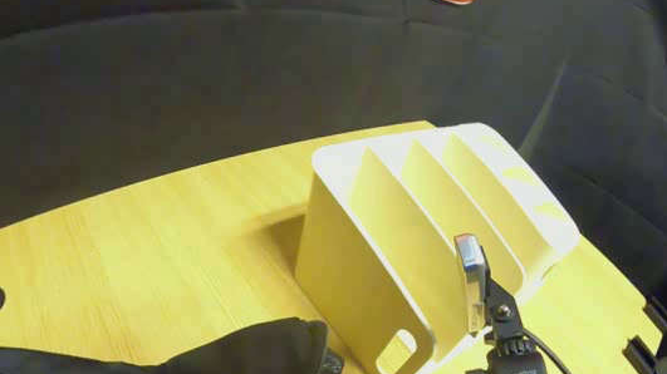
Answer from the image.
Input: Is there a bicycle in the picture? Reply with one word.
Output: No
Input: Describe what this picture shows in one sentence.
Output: A pale organizer with slanted dividers stands on a light wooden table in front of dark fabric, with dark equipment near the bottom edge.
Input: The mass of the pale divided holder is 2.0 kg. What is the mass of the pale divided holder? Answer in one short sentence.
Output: The pale divided holder has a mass of 2.0 kg.
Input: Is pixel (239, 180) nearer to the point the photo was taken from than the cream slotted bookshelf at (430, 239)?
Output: No
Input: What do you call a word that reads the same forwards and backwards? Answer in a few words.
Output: A palindrome
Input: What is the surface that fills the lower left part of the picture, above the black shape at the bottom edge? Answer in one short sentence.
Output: It is a wooden tabletop.
